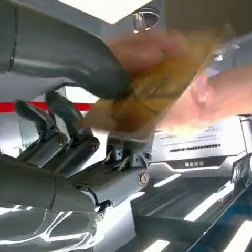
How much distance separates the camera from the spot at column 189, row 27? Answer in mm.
160 mm

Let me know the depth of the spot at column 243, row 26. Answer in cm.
13.8 cm

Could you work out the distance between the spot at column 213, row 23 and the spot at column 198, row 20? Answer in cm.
1.2 cm

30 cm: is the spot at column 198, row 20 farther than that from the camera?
No

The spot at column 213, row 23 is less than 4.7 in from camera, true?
No

